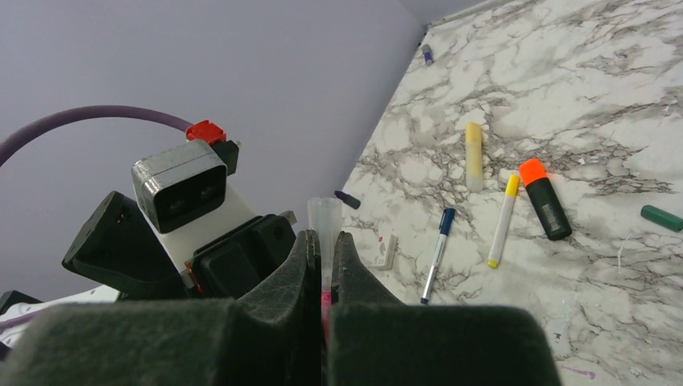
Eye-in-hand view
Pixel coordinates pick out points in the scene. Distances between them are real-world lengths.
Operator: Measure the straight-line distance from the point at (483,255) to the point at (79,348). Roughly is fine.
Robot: 46cm or so.
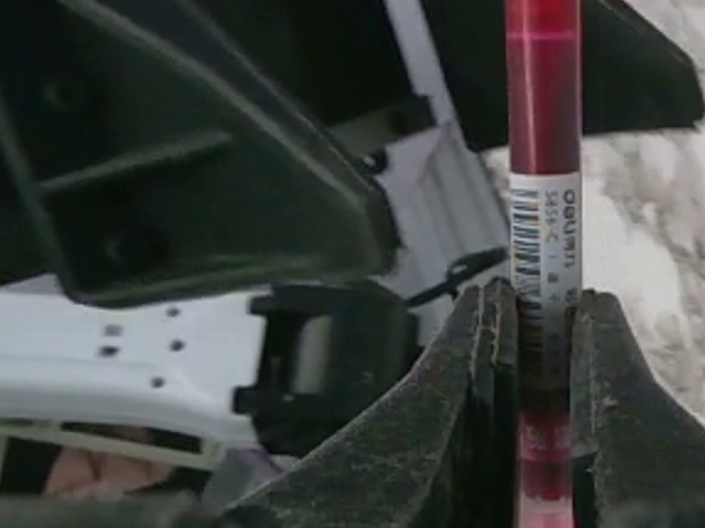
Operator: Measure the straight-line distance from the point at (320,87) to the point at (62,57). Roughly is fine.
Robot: 6cm or so.
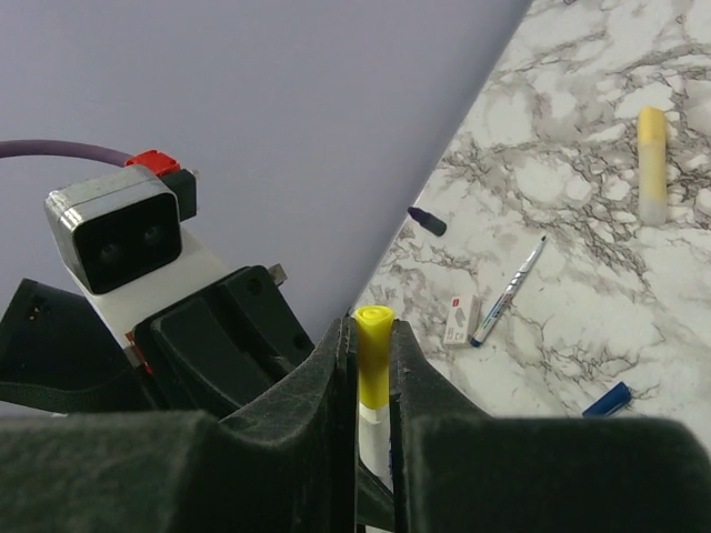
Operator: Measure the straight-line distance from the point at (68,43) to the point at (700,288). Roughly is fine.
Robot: 64cm or so.
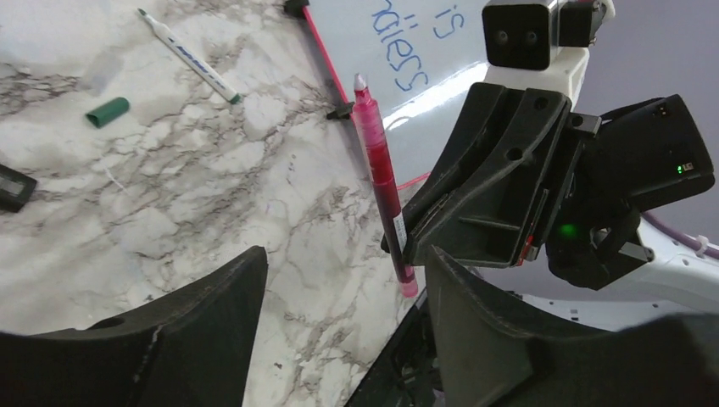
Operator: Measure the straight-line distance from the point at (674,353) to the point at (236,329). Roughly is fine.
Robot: 10cm or so.
